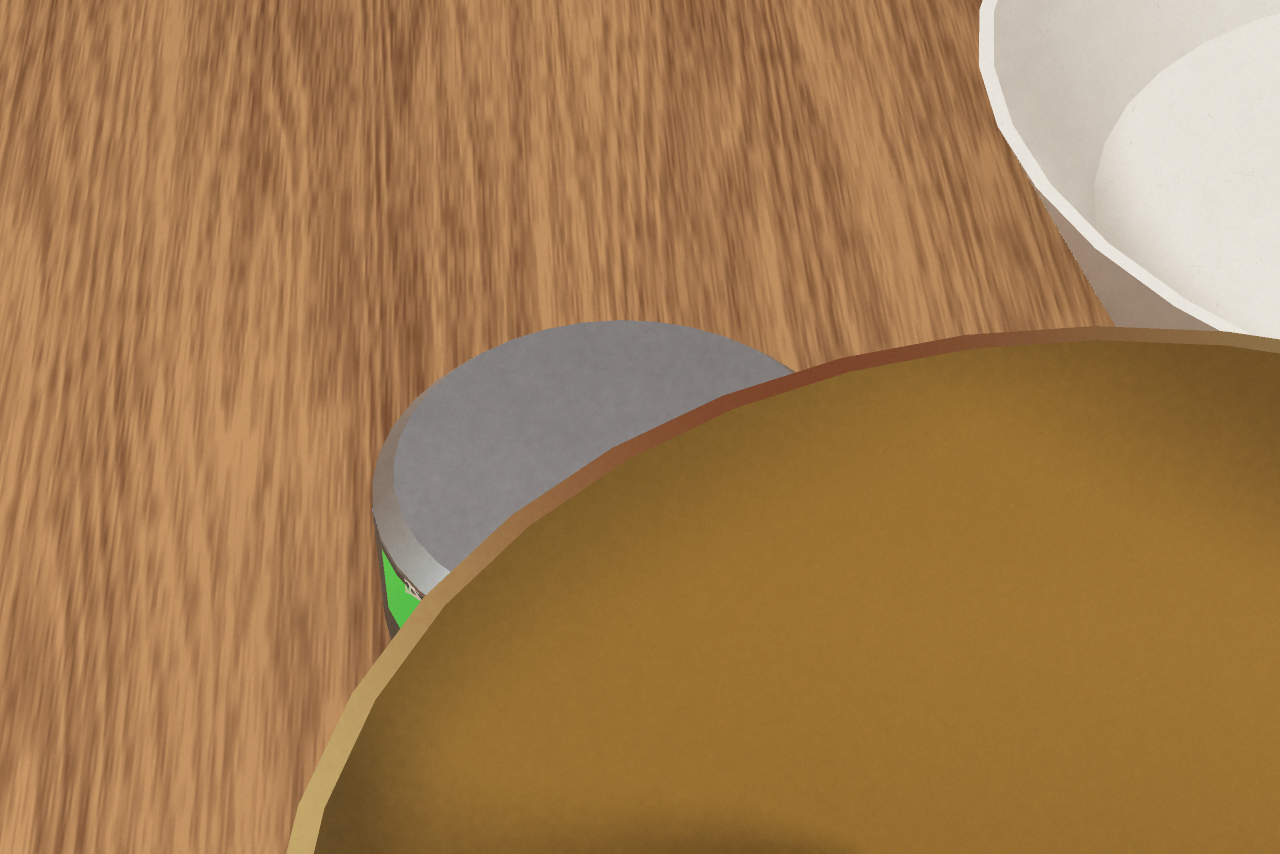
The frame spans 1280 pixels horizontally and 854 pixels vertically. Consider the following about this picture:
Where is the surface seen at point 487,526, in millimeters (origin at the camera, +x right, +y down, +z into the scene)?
(-26, 17, 446)

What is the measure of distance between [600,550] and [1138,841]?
4.74 inches

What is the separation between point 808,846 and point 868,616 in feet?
0.15

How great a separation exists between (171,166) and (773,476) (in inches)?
10.60

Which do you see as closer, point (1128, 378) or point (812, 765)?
point (1128, 378)

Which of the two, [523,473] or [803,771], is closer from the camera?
[803,771]

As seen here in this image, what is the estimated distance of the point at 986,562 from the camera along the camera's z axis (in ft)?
1.24

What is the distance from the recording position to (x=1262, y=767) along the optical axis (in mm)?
398

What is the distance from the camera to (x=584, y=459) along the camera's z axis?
0.46m

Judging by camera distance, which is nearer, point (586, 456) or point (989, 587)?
point (989, 587)

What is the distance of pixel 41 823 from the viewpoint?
17.51 inches

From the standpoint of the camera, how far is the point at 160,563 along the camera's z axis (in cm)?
49.2

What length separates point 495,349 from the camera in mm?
481

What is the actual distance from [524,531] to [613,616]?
28mm

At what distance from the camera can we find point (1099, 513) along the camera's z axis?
37.3 centimetres

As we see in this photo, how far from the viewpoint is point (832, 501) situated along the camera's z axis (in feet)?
1.19

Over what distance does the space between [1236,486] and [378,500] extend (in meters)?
0.15

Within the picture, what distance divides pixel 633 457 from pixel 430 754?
4.6 centimetres

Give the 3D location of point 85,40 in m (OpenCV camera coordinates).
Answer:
(-0.131, -0.091, 0.626)

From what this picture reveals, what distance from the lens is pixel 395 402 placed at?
52.5cm

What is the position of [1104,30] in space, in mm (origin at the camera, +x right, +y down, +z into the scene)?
(102, -87, 586)

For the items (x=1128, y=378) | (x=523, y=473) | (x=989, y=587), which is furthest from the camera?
(x=523, y=473)

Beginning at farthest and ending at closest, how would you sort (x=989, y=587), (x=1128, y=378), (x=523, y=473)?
(x=523, y=473) → (x=989, y=587) → (x=1128, y=378)
